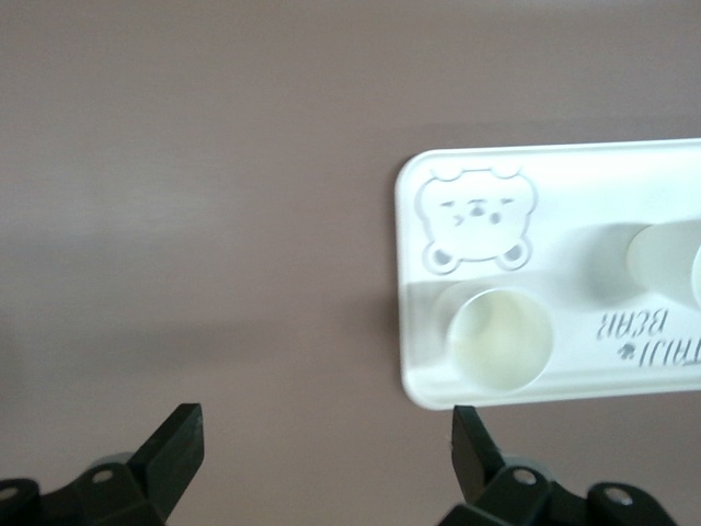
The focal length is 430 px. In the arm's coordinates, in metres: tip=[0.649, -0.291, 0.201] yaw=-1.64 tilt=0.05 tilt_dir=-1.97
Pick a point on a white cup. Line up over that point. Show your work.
White cup: pixel (663, 256)
Spot straight below the gripper: (330, 315)
Offset right in the picture ≈ 0.257 m
Offset up in the picture ≈ 0.050 m
Picture right, in the arm's axes = (cos(yaw), sin(yaw)) = (cos(-1.64), sin(-1.64)) = (-0.069, -0.998)
Picture up, in the arm's axes = (-sin(yaw), cos(yaw)) = (0.998, -0.069)
Move = offset right * picture right + offset up * picture up = 0.257 * (-0.069, -0.998) + 0.050 * (0.998, -0.069) = (0.032, -0.260) m
Goal = tip + move = (0.649, -0.291) + (0.032, -0.260) = (0.681, -0.551) m
Length of the move = sqrt(0.032^2 + (-0.260)^2) = 0.262 m
Lined up before the move (within 0.02 m)? 0.262 >= 0.02, so no
